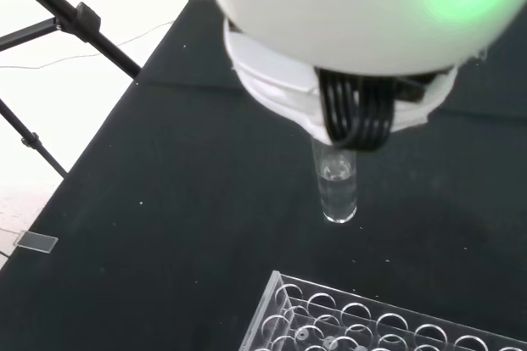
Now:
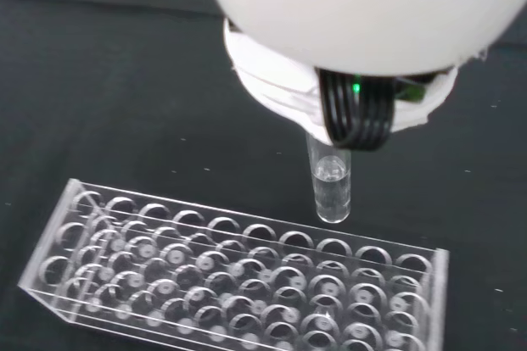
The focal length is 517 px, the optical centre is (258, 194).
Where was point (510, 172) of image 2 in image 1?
out of view
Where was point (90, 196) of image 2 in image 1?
[286, 288]
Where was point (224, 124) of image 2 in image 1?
[402, 215]
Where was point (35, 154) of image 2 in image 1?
[219, 235]
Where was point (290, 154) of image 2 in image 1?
[477, 253]
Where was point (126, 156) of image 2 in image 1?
[304, 242]
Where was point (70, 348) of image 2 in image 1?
out of view
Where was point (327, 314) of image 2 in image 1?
out of view
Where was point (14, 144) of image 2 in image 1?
[200, 224]
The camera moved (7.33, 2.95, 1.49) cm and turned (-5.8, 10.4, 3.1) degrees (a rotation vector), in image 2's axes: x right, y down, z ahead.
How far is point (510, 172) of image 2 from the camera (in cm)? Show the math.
Match in image 1: out of view, so can't triangulate
Depth by eye ≈ 42.2 cm
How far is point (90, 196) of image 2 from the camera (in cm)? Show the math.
Match in image 1: (286, 288)
Lens distortion: small
Corrected for the turn = (286, 288) rotated by (5.8, -10.4, -3.1) degrees = (196, 236)
Parallax in x = 196 - 90 = 106 px
Pixels from centre = 196 - 258 = -62 px
Depth = (focal length × move right - pixels from centre × move ahead) / parallax = (517 × 7.33 - (-62) × 1.49) / 106 = (3789.61 - (-92.38)) / 106 = 3881.99 / 106 = 36.6 cm
